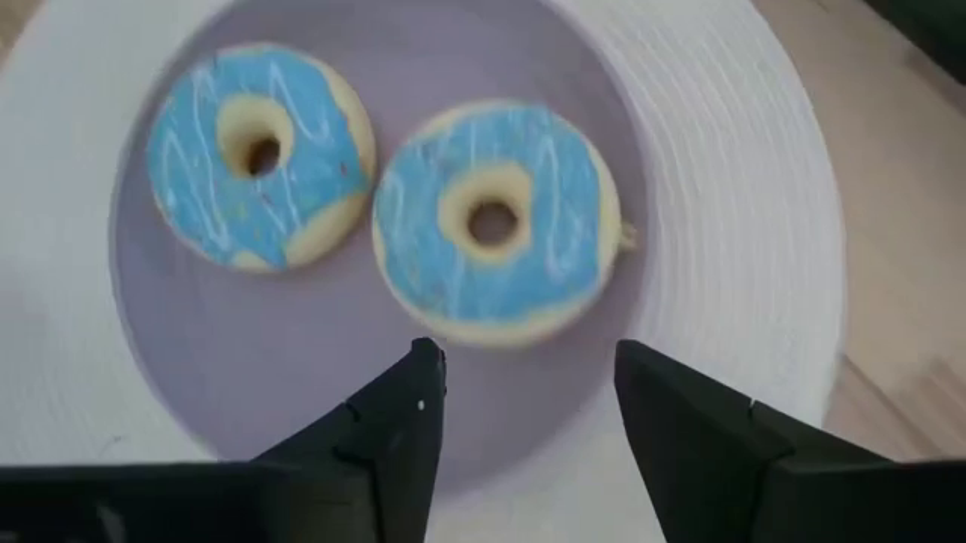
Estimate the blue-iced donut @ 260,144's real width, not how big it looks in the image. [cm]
8.0 cm.

